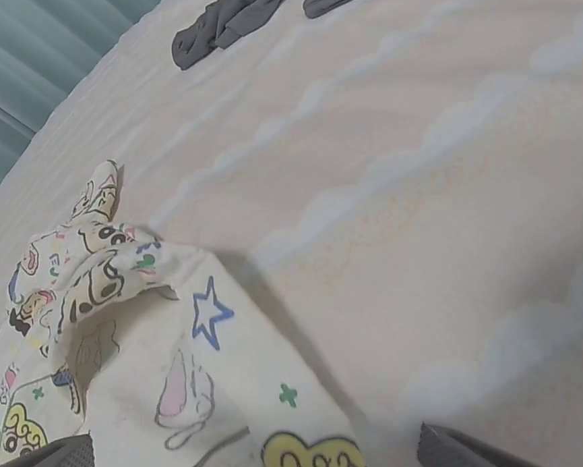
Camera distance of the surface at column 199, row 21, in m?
Estimated at 0.319 metres.
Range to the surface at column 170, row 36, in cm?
47.8 centimetres, roughly.
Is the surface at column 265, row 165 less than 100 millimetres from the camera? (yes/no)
no
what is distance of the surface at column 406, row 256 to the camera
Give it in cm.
That's 11.3 centimetres.
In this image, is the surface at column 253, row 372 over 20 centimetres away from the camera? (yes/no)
no
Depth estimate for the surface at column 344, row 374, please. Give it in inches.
Its depth is about 4.1 inches.
